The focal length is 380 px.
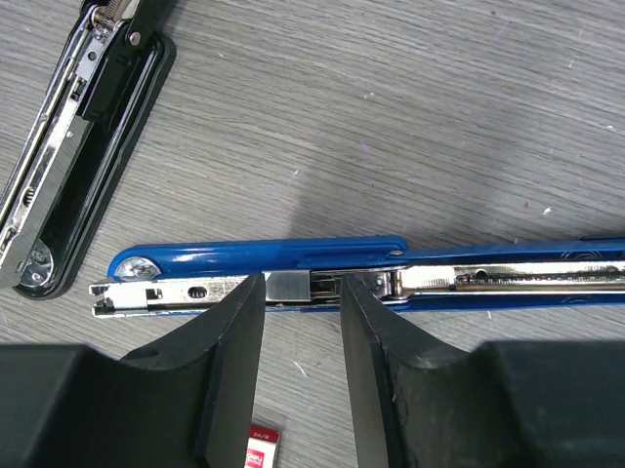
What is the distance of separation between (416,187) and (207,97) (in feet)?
0.356

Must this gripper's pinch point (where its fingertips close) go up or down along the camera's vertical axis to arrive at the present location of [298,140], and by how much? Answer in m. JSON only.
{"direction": "up", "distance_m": 0.064}

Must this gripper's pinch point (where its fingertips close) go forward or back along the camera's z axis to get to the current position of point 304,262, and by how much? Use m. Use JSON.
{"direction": "forward", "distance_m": 0.027}

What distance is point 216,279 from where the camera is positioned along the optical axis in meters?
0.169

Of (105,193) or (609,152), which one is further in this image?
(105,193)

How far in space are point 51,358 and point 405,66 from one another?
17.4 cm

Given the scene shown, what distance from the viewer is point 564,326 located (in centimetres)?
17.2

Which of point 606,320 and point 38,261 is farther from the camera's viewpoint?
point 38,261

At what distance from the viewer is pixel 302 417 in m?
0.199

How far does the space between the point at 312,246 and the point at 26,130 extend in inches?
6.53

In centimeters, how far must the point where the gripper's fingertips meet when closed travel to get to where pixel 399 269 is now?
4.1

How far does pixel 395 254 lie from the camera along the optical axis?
16.7 cm

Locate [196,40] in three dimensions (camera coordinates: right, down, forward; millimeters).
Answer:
(-53, -95, 182)

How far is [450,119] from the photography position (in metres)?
0.169

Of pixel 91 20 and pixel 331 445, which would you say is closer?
pixel 91 20

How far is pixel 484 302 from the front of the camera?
0.521ft

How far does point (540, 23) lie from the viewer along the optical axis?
0.520 ft

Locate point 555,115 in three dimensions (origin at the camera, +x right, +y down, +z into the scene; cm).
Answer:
(10.6, -5.3, 16.2)

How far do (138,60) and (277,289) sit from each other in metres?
0.124

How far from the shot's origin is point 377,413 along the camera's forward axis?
75 millimetres

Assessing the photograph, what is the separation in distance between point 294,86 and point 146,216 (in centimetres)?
10.0

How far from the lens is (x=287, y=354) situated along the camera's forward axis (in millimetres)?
196

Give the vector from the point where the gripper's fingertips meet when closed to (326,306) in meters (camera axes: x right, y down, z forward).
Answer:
(0.010, 0.011, 0.015)

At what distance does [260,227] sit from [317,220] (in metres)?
0.029

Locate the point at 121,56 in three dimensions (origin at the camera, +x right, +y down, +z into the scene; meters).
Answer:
(-0.081, -0.080, 0.166)
